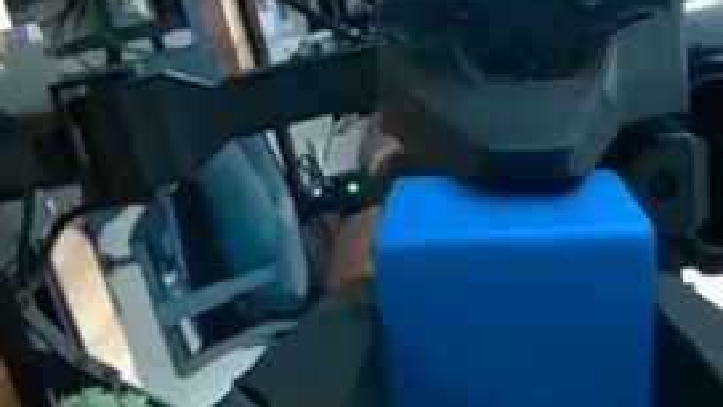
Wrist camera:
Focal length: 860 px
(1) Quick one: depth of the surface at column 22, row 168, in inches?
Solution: Looks like 22.0 inches.
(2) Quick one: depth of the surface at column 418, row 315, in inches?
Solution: Looks like 3.7 inches.
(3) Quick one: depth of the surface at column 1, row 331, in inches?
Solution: Looks like 23.1 inches.
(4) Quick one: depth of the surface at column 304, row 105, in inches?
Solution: Looks like 22.8 inches.
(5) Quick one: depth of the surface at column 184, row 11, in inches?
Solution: Looks like 58.9 inches.
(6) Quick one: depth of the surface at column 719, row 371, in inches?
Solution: Looks like 3.0 inches.
